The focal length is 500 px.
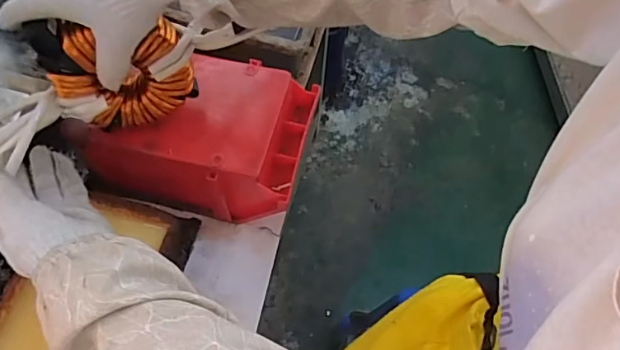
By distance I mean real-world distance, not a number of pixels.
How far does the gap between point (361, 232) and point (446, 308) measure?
932 mm

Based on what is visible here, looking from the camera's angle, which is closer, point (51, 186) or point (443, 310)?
point (51, 186)

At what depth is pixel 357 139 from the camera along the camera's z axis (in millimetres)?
1598

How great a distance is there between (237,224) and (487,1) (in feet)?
1.222

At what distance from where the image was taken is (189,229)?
1.880 feet

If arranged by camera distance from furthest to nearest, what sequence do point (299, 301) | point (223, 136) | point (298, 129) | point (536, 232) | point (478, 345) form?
point (299, 301) > point (298, 129) > point (223, 136) > point (478, 345) > point (536, 232)

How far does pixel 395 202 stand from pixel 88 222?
46.50 inches

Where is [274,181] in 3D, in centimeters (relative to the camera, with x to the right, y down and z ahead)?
(-3.8, 0.7, 54.4)

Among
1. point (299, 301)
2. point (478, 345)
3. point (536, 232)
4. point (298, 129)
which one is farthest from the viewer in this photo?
point (299, 301)

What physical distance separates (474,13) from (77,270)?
316 mm

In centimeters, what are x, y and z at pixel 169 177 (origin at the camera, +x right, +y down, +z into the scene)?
(-15.3, 0.3, 54.7)

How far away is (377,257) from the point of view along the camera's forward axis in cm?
141.4

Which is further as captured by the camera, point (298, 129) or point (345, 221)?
point (345, 221)

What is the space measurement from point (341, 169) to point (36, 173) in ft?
3.727

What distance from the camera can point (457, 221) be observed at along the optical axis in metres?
1.468

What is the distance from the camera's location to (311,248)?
141.6 centimetres

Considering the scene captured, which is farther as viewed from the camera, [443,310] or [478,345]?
[443,310]

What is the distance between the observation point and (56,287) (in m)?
0.342

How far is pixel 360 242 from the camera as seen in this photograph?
143.8 cm

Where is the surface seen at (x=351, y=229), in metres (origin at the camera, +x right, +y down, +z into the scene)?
(0.120, 0.159, 1.456)

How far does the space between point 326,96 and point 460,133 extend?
17.83 inches

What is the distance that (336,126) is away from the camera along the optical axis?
1.617 m

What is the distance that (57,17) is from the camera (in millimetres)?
401
